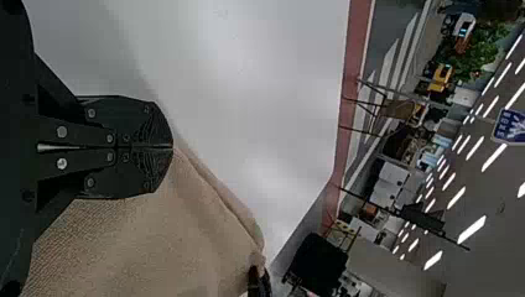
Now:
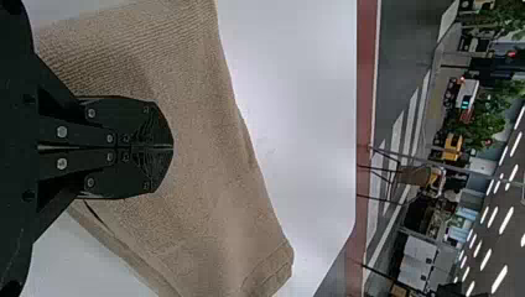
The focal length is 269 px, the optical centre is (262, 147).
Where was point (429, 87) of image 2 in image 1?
[429, 11]
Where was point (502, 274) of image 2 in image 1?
[459, 193]
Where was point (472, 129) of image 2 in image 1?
[464, 59]
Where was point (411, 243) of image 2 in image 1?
[386, 169]
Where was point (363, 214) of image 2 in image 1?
[344, 145]
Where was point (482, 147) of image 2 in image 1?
[469, 79]
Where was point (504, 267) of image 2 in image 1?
[463, 188]
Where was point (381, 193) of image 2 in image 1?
[365, 125]
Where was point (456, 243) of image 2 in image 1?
[426, 167]
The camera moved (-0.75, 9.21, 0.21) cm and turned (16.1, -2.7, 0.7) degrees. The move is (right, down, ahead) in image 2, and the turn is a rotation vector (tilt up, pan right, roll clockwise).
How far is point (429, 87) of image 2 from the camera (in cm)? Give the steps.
In image 1: (429, 11)
Lens distortion: small
With the camera's turn undone = (429, 11) rotated by (-16.1, 2.7, -0.7) degrees = (429, 92)
Parallax in y = 92 - 87 = 5 px, too small to triangulate
Estimated depth ~ 578.7 cm
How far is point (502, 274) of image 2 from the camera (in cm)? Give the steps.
In image 1: (459, 193)
Lens distortion: small
With the camera's turn undone = (459, 193) rotated by (-16.1, 2.7, -0.7) degrees = (501, 278)
Parallax in y = 278 - 274 = 4 px, too small to triangulate
Estimated depth ~ 583.4 cm
